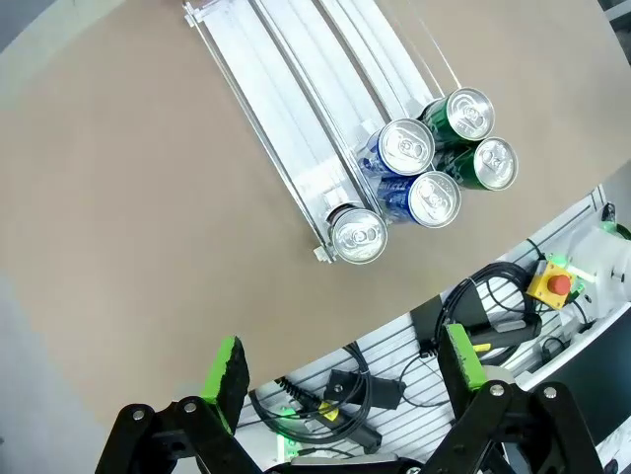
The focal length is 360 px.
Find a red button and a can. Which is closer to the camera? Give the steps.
Red button: at (559, 283), depth ≈ 57.2 cm
Can: at (426, 199), depth ≈ 33.9 cm
Compare the depths: 33.9 < 57.2
Answer: can
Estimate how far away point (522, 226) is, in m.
0.50
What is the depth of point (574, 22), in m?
0.48
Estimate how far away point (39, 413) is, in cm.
45.2
